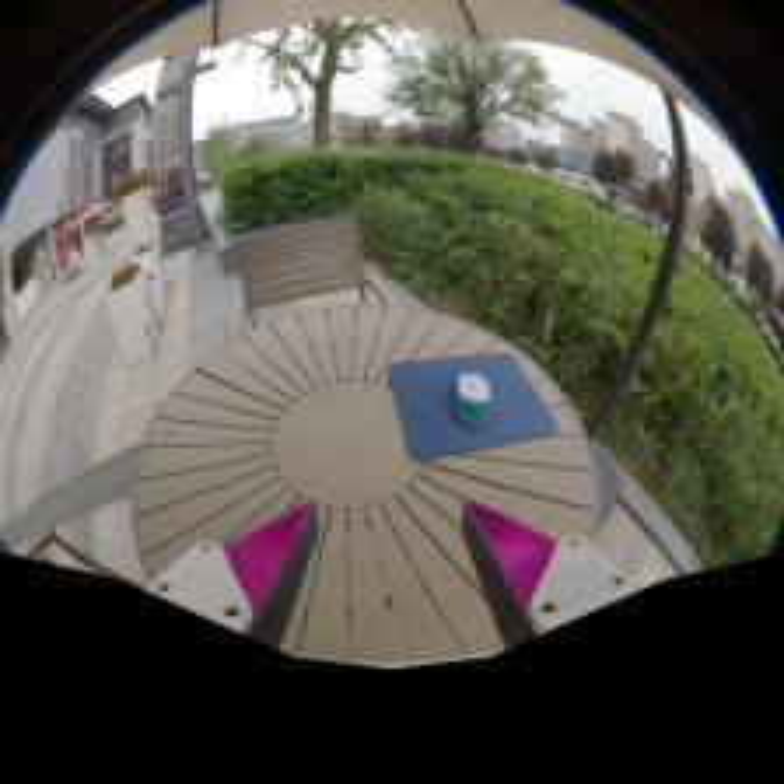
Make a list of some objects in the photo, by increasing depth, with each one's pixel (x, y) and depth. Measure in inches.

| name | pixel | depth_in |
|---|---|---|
| blue placemat | [432, 428] | 18.1 |
| wooden slatted chair | [313, 257] | 41.0 |
| white planter | [152, 271] | 81.2 |
| tree | [351, 138] | 145.4 |

